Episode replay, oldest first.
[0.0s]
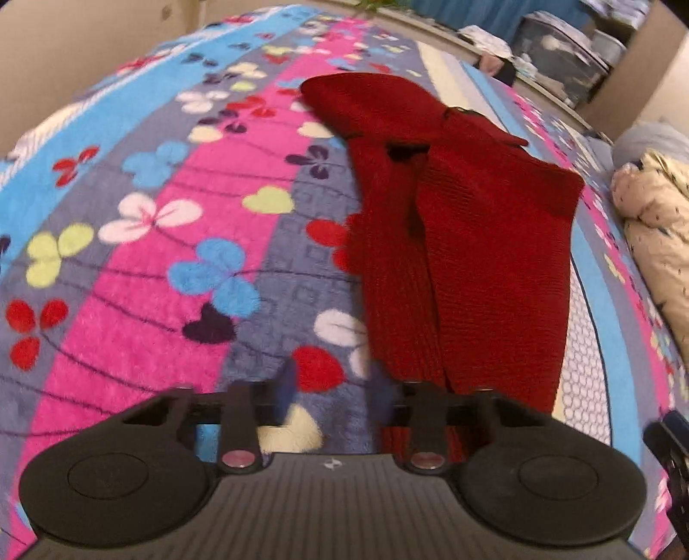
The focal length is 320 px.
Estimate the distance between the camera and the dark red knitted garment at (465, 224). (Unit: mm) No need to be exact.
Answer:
285 millimetres
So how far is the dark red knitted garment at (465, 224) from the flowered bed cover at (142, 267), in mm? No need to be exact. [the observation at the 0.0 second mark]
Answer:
279 millimetres
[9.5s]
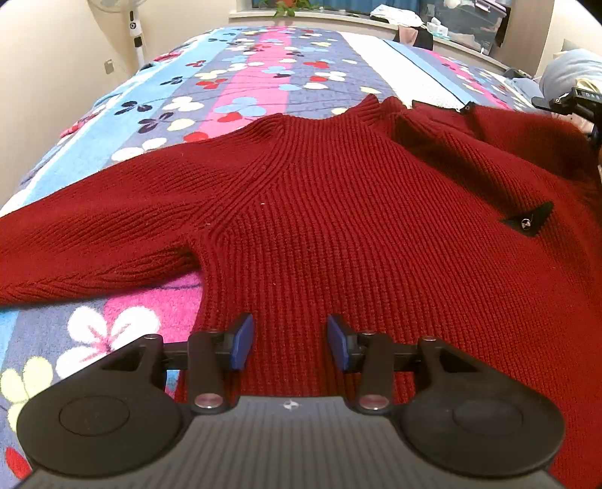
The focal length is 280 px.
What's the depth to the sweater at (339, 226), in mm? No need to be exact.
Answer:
193 millimetres
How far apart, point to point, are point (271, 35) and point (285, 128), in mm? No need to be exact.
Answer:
813 millimetres
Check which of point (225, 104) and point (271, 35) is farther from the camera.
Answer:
point (271, 35)
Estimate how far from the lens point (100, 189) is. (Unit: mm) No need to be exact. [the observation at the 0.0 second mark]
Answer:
224 millimetres
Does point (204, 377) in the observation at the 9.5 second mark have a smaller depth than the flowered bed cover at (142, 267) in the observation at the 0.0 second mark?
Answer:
yep
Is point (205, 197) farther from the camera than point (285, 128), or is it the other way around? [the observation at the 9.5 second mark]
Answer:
point (285, 128)
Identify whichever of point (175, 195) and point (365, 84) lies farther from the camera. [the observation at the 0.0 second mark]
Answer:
point (365, 84)
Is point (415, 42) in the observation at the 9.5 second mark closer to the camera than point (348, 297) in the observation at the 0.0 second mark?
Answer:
nope
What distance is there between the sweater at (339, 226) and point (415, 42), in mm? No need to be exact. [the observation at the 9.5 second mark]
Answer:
1827 millimetres
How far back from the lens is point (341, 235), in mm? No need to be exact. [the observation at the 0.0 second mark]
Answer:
272 millimetres
